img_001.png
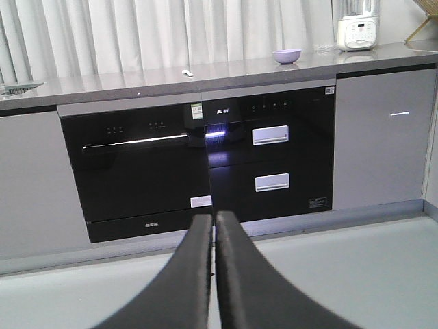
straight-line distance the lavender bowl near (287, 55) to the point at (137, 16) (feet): 3
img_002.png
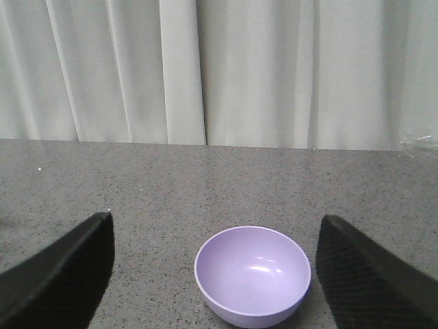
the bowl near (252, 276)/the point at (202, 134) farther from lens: point at (202, 134)
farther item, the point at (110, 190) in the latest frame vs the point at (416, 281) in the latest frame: point at (110, 190) in the latest frame
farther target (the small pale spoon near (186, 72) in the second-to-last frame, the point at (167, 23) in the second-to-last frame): point at (167, 23) in the second-to-last frame
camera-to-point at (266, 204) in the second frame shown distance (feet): 2
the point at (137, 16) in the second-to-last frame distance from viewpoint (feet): 6
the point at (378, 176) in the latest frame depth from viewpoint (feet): 2
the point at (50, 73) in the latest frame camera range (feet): 3
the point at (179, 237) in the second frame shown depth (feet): 2
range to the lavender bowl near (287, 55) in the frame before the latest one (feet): 5
